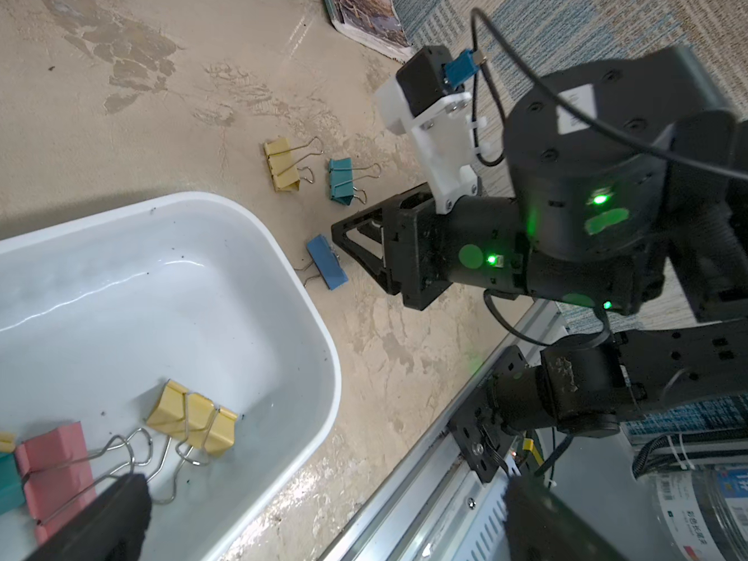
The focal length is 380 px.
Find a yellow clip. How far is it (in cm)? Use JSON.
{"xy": [216, 441], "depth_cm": 23.0}
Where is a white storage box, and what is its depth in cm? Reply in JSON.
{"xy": [48, 327], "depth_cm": 21.4}
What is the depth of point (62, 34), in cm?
30.3
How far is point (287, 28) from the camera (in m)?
0.494
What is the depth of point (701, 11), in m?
0.465
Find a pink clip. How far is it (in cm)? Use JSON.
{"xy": [52, 486], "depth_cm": 18.4}
